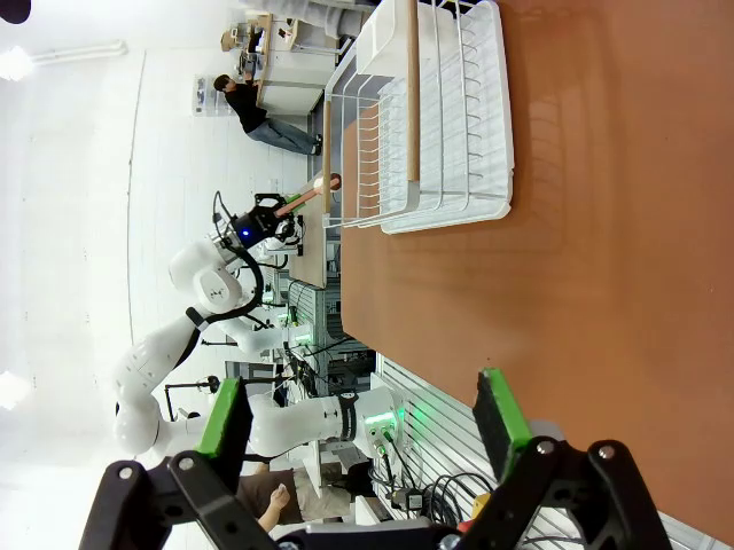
<question>Tell me the distance from the viewpoint to the surface at [384, 309].</question>
<answer>36.0 in</answer>
<question>Depth to the surface at [377, 261], please.</question>
<answer>37.6 in</answer>
<question>What distance is the surface at [429, 95] from the camera at?</question>
<answer>27.2 in</answer>
<question>Quick one: depth of the surface at [181, 236]?</question>
<answer>166.0 in</answer>
<question>What depth would a depth sensor at the camera report for the surface at [317, 334]?</question>
<answer>87.0 in</answer>
<question>Which of the surface at [462, 510] and the surface at [303, 272] is at the greater distance from the camera?</question>
<answer>the surface at [303, 272]</answer>
<question>Determine the distance from the surface at [429, 95] to the surface at [377, 261].</question>
<answer>15.8 in</answer>
